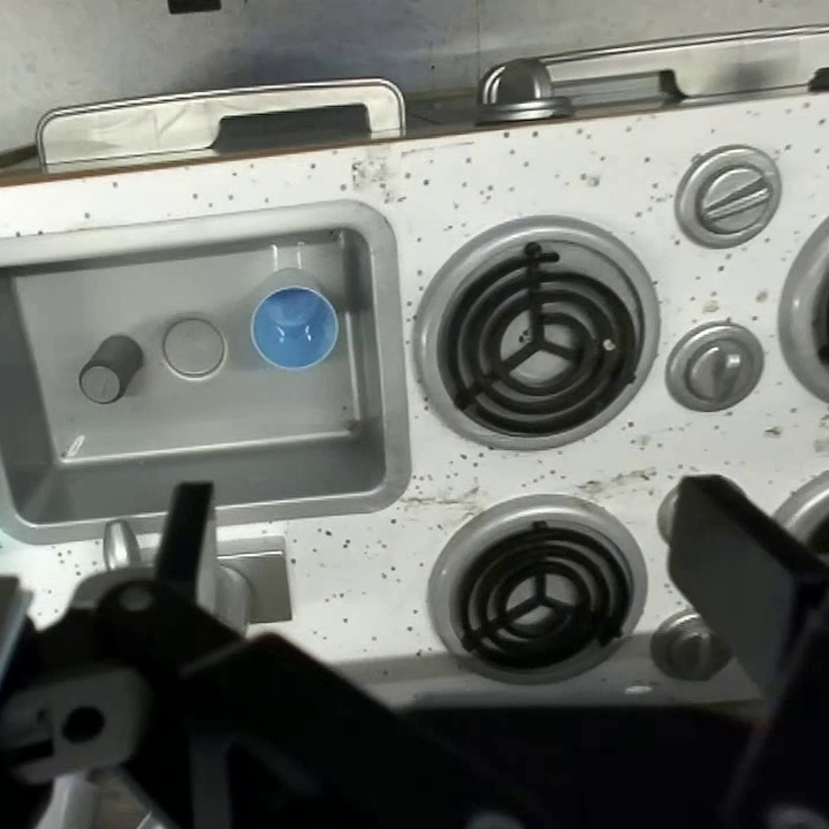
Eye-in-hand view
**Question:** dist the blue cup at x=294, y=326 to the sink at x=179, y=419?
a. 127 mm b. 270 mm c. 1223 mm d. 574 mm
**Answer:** a. 127 mm

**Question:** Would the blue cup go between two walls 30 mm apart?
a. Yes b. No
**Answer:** b. No

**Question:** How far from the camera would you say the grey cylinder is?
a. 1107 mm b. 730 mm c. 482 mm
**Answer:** c. 482 mm

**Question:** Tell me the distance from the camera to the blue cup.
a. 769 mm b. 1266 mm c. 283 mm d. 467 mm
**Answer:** d. 467 mm

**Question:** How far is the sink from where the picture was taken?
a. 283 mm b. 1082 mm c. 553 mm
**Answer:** c. 553 mm

